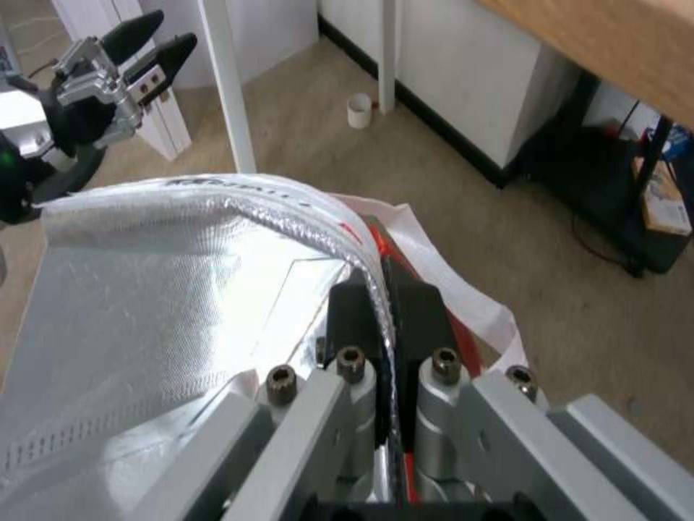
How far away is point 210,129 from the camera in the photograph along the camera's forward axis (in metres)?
1.24

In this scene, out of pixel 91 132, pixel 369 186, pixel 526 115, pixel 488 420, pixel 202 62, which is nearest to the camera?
pixel 488 420

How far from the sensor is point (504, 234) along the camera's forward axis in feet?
3.20

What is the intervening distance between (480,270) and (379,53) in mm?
592

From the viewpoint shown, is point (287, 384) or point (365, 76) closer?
point (287, 384)

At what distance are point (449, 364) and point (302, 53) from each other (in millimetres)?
1501

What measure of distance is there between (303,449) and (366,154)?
1123 millimetres

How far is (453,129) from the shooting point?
110.8 centimetres

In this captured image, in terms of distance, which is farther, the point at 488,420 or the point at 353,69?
the point at 353,69

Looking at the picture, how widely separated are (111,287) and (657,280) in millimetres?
1163

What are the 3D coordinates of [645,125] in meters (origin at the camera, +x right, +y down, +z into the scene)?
(0.768, -0.265, 0.891)

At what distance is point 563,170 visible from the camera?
0.97 metres

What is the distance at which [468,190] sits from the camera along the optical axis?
3.457 ft

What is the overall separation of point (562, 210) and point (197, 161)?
114.0cm

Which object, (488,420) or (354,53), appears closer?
(488,420)

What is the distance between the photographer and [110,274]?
159 millimetres

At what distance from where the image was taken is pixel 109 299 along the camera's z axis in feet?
0.53

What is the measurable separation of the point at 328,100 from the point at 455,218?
0.58 metres

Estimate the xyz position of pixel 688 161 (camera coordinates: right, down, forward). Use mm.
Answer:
(941, -211, 954)

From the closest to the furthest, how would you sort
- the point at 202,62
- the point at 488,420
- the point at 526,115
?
the point at 488,420 < the point at 526,115 < the point at 202,62

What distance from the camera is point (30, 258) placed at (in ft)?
3.42

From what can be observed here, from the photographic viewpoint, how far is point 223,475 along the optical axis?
0.224ft

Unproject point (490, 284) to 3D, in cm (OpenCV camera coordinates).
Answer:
(37.2, 4.3, 90.6)
